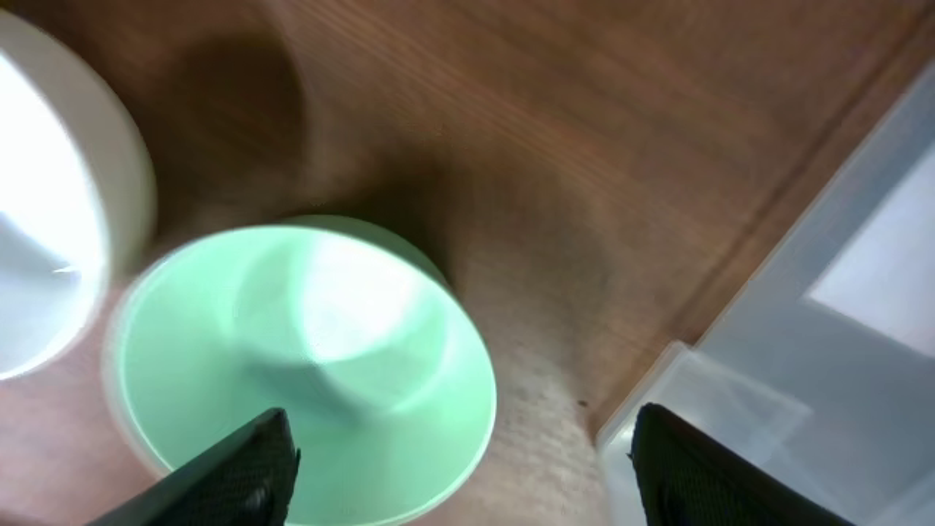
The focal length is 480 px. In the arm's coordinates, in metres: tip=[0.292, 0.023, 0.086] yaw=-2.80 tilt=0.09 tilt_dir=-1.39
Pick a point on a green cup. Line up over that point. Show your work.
Green cup: pixel (284, 316)
Where the gripper would land: (463, 305)
Error right in the image ≈ -0.072 m
Error up in the image ≈ -0.022 m
Image right, in the arm's axes = (cos(yaw), sin(yaw)) = (cos(-2.80), sin(-2.80)) = (-0.942, -0.335)
Image up, in the arm's axes = (-sin(yaw), cos(yaw)) = (0.335, -0.942)
Move = error right × image right + error up × image up = -0.072 × (-0.942, -0.335) + (-0.022) × (0.335, -0.942) = (0.060, 0.045) m
Target = tip + move = (0.292, 0.023) + (0.060, 0.045) = (0.352, 0.068) m
Length of the move = √(0.060² + 0.045²) = 0.075 m
Lined up before moving (within 0.02 m)? 0.075 ≥ 0.02, so no
